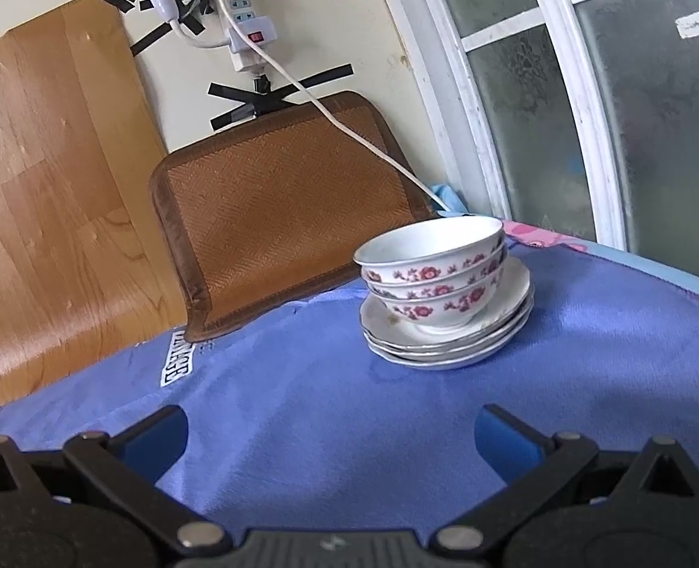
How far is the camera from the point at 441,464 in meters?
0.196

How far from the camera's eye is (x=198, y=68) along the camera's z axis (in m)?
0.579

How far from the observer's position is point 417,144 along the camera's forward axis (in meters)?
0.706

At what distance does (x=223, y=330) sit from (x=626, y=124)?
490 millimetres

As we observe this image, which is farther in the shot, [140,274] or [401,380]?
[140,274]

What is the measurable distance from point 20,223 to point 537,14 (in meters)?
0.781

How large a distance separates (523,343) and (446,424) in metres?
0.079

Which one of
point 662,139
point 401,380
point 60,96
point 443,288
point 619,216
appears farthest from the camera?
point 60,96

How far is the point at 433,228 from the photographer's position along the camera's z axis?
0.303 m

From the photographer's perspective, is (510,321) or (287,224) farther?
(287,224)

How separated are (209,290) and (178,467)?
0.386 meters

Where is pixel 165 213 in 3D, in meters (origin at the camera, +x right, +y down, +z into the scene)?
(-0.263, -0.104, 0.586)

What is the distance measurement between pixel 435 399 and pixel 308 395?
89 millimetres

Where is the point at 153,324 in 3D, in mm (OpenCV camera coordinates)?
(-294, 59, 611)

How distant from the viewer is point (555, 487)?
66 millimetres

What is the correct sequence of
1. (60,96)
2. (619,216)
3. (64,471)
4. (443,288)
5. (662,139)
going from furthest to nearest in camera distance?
1. (60,96)
2. (619,216)
3. (662,139)
4. (443,288)
5. (64,471)

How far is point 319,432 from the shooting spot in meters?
0.249

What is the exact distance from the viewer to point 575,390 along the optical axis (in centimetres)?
20.8

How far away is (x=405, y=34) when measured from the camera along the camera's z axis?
2.110 feet

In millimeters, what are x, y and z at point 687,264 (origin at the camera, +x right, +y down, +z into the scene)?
(361, -25, 366)

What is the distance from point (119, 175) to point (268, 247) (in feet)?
0.828

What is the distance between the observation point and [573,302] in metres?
0.273

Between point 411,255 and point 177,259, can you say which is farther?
point 177,259
